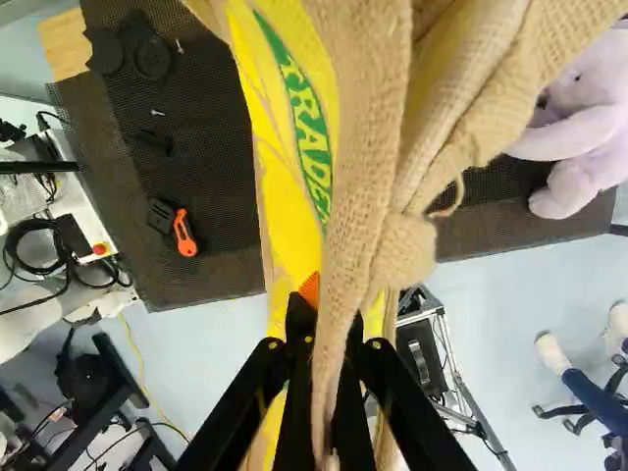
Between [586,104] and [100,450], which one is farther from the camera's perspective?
[100,450]

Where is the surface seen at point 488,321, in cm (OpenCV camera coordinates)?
(93.2, 43.2, 131.5)

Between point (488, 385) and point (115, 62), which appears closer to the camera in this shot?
point (115, 62)

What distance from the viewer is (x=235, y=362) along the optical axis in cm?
142.5

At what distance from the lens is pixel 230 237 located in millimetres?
512

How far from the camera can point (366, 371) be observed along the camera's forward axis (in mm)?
122

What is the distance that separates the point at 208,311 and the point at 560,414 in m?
2.271

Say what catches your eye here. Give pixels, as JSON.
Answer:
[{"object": "handle", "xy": [342, 266]}]

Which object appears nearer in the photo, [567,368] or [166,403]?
[567,368]

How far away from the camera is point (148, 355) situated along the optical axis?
141.8 centimetres

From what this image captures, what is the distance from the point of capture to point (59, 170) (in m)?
0.508

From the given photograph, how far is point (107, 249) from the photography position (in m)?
0.640

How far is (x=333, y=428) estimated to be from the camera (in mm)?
92

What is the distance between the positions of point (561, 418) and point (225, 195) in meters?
2.483

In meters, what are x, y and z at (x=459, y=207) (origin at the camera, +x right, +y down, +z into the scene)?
(0.287, -0.079, 0.492)

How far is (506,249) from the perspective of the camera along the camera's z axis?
0.520 meters

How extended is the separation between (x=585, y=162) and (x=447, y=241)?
0.803 feet

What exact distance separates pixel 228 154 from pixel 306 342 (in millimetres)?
441
